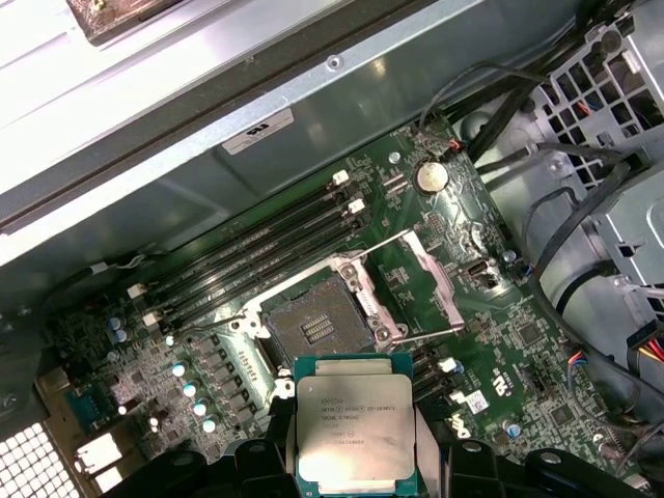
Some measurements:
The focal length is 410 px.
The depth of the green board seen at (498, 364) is 271 mm.
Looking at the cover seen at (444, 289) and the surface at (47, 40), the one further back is the surface at (47, 40).
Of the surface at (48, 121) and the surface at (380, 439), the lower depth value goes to the surface at (380, 439).
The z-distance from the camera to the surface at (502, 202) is 286 mm.
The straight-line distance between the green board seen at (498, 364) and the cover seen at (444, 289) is 72 mm.
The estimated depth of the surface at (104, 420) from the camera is 263 mm.
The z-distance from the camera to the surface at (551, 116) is 274 mm.
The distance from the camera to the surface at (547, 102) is 270 mm.
